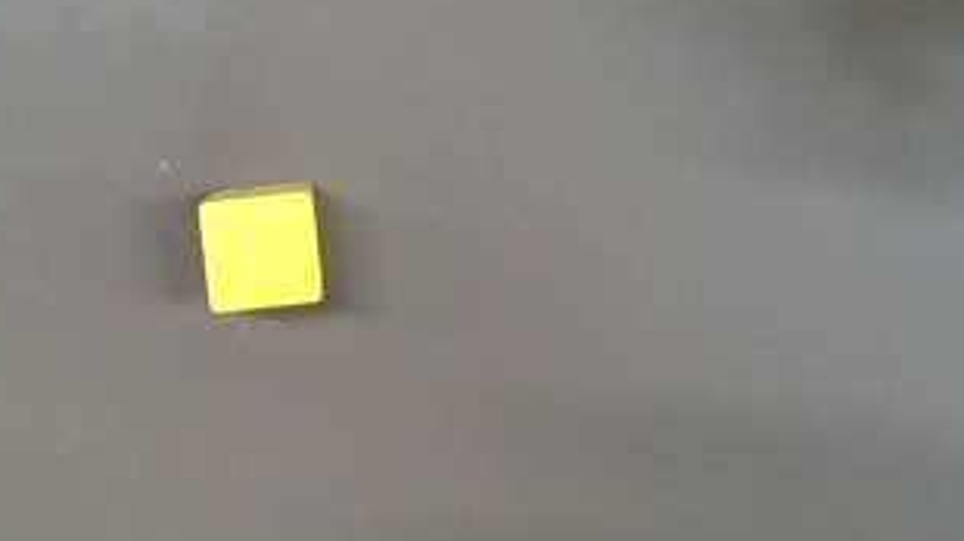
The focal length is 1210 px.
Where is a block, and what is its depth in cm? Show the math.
Location: (259, 231)
Edges: (254, 187), (267, 310)
Apparent span = sqrt((267 - 254)**2 + (310 - 187)**2) = 124 px
Real span ~ 5.4 cm
Distance = focal length * real span / apparent span = 1210 * 5.4 / 124 = 52.7 cm
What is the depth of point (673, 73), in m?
0.560
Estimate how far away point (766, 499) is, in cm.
58.4
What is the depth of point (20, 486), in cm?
59.1
